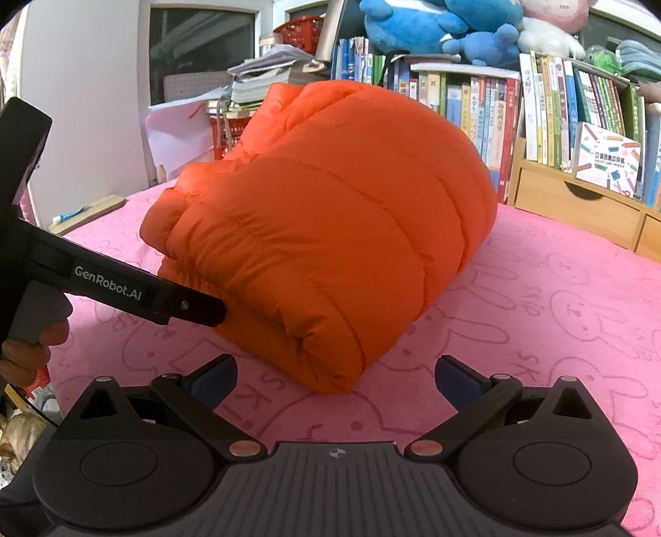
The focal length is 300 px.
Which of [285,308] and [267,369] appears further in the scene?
[267,369]

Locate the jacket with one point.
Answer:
(330, 231)

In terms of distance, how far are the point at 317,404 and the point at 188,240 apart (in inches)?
4.41

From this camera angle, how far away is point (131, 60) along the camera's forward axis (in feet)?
1.460

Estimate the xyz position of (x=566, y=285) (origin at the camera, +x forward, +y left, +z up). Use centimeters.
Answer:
(26.0, -24.0, -0.1)

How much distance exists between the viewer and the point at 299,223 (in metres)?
0.141

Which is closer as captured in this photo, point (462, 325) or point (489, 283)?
point (462, 325)

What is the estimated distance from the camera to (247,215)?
0.470 ft

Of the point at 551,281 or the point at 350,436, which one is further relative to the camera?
the point at 551,281

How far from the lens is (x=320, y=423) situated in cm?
14.3

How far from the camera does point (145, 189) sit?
621 millimetres

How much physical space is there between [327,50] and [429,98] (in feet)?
0.714

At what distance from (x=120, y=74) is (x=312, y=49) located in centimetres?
44.2

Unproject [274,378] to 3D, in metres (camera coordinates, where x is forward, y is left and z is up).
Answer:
(0.167, 0.036, -0.053)

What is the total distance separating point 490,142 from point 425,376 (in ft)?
1.526

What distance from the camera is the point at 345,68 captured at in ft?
1.596

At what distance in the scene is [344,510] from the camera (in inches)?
1.56

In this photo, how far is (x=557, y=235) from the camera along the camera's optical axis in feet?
1.202
